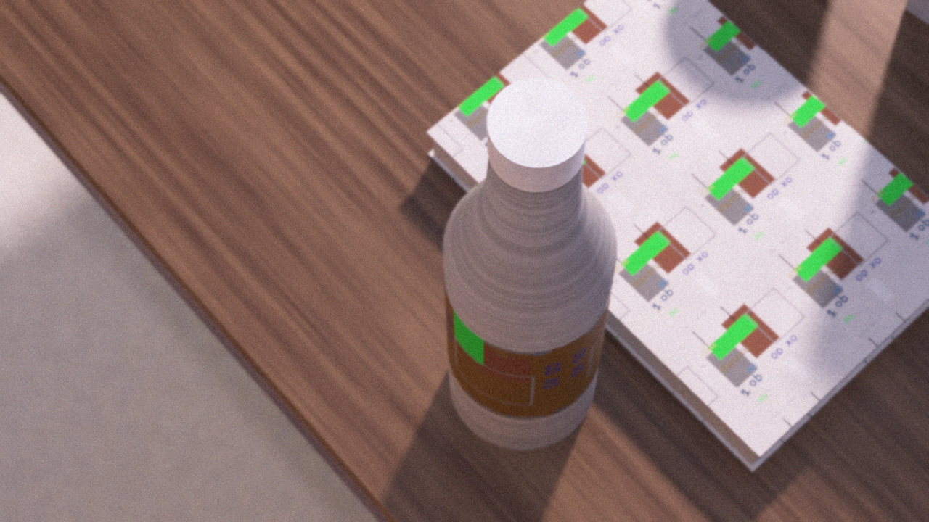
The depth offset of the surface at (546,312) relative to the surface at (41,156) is -36 in.
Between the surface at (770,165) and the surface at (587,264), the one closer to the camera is the surface at (587,264).
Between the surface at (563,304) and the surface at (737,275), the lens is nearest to the surface at (563,304).
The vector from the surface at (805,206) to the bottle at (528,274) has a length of 8 in.
